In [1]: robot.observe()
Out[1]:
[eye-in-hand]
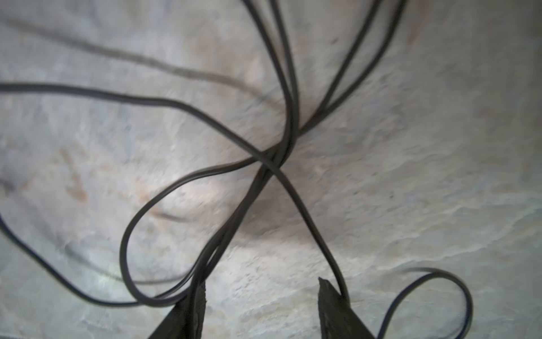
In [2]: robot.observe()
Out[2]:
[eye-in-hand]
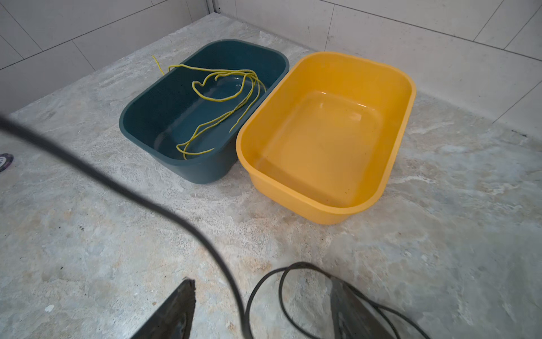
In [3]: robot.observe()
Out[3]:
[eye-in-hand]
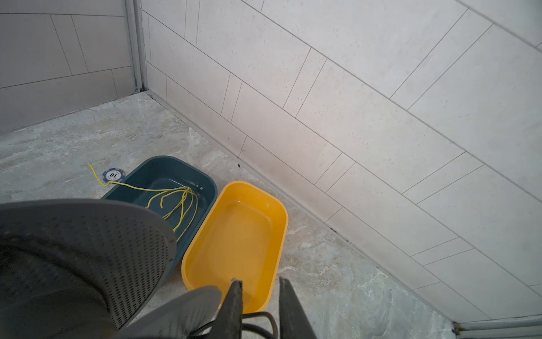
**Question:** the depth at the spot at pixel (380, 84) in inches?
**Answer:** 14 inches

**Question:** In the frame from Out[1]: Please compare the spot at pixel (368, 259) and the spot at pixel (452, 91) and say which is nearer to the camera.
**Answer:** The spot at pixel (452, 91)

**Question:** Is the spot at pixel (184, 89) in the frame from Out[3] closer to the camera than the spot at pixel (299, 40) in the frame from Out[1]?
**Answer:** No

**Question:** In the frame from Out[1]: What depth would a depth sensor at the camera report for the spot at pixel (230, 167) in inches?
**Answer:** 4 inches

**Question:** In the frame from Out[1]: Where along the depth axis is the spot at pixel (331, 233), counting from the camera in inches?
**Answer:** 5 inches

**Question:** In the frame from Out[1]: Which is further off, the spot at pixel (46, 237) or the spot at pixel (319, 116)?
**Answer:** The spot at pixel (46, 237)

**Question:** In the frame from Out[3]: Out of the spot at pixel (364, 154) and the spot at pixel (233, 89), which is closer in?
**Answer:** The spot at pixel (364, 154)

